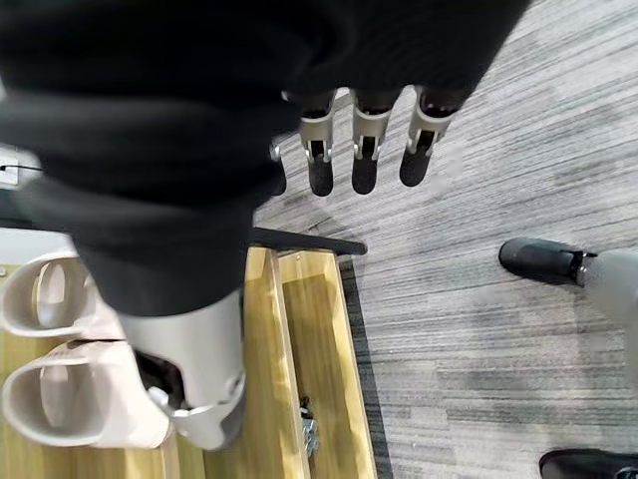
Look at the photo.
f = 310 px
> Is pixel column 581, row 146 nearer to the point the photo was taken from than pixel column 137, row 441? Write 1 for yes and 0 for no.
0
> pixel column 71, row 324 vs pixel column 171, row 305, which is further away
pixel column 71, row 324
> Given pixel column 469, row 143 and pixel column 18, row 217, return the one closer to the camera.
pixel column 18, row 217
